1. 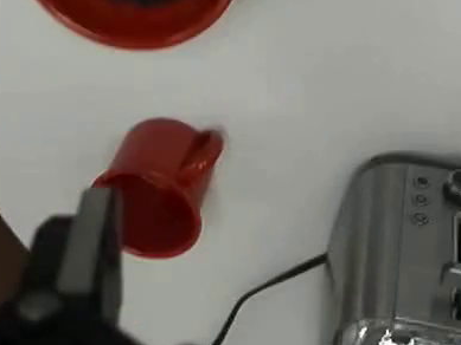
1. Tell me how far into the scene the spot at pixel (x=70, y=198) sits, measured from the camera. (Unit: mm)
806
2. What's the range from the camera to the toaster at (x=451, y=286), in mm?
589
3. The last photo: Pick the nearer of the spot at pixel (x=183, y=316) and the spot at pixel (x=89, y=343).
spot at pixel (x=89, y=343)
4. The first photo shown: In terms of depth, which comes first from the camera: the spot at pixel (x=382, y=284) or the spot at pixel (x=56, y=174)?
spot at pixel (x=382, y=284)
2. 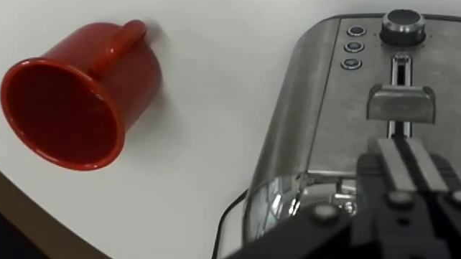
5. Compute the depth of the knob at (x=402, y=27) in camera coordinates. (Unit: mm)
302
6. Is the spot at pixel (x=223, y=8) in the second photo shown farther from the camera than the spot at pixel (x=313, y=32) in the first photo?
no
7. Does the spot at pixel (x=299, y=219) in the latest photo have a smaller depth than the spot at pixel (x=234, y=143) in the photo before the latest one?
yes
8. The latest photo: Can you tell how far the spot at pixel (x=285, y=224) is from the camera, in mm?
117
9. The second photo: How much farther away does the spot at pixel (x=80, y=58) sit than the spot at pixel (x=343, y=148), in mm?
122
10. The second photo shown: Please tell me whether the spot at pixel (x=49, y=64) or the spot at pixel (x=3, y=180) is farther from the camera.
spot at pixel (x=3, y=180)
